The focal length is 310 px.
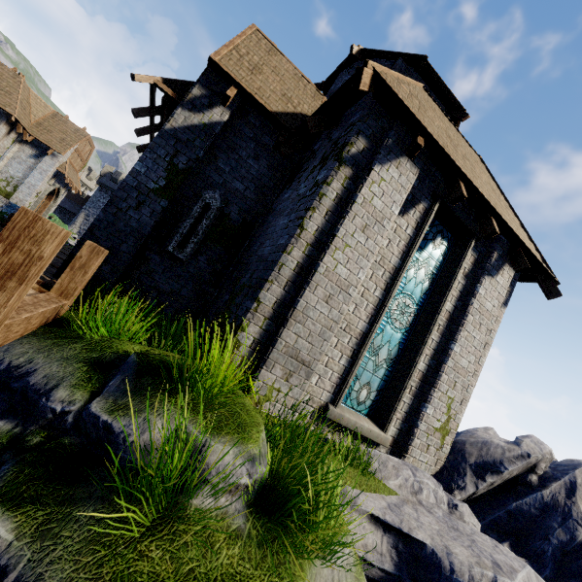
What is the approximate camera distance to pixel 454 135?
8.21 m

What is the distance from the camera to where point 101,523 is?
2.34m

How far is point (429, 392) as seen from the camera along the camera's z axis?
675cm

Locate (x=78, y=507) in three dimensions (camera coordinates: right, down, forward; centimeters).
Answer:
(-163, 166, 241)

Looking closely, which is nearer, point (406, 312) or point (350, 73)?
point (406, 312)

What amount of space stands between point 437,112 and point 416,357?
21.1 feet

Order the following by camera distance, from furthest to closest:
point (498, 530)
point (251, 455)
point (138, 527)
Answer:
1. point (498, 530)
2. point (251, 455)
3. point (138, 527)

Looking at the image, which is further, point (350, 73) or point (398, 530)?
point (350, 73)

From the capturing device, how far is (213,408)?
10.7ft

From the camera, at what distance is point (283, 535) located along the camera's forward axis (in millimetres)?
2563

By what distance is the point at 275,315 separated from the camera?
5.30 m

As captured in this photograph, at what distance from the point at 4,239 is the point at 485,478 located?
927 centimetres

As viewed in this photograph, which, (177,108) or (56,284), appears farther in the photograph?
(177,108)

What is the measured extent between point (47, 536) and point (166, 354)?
2469mm

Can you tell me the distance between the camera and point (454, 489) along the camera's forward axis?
682cm

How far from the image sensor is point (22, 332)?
364 centimetres

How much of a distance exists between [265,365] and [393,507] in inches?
110

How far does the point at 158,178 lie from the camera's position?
697cm

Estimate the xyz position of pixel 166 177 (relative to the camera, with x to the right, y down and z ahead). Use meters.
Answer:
(-2.82, -2.59, 7.03)

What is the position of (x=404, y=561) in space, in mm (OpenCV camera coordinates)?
(1457, 3452, 4029)

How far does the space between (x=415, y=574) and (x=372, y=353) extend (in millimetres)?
3390

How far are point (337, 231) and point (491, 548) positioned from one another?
17.3ft

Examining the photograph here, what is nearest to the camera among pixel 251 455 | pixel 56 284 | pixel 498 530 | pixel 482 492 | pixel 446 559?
pixel 251 455
